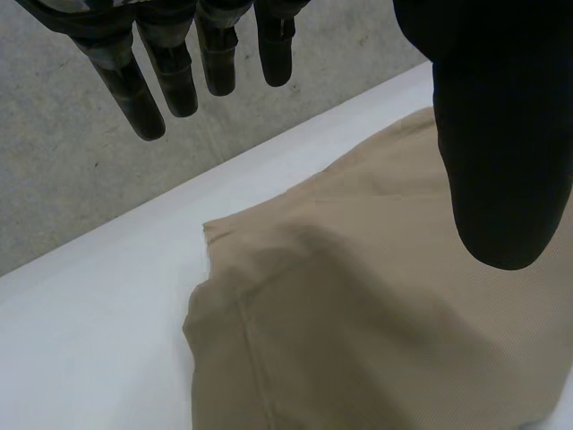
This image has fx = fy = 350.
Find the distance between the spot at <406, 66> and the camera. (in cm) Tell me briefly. Around 87.2 cm.
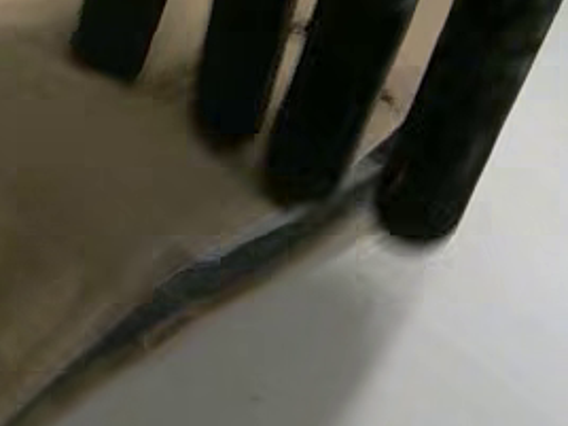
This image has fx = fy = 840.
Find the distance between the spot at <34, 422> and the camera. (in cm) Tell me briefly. Around 11.6 cm.
